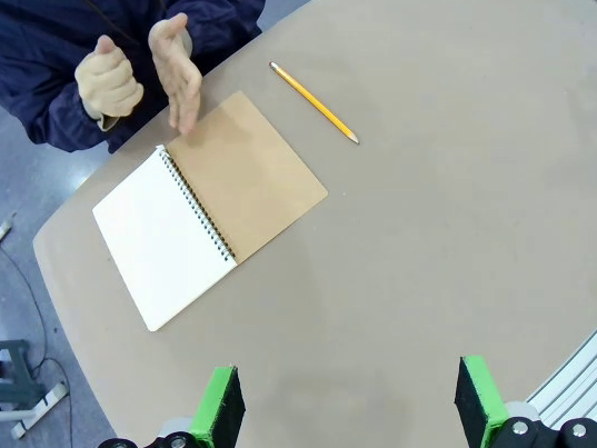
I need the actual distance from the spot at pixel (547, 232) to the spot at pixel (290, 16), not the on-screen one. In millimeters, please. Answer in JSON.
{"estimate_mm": 466}
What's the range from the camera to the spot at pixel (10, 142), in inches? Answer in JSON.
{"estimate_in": 75.6}
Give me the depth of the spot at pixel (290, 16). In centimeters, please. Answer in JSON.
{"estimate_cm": 55.8}
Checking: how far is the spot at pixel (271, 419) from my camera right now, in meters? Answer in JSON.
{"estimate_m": 0.414}
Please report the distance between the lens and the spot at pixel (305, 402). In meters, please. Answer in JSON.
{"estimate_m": 0.411}
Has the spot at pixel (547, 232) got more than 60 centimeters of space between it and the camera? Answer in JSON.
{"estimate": false}
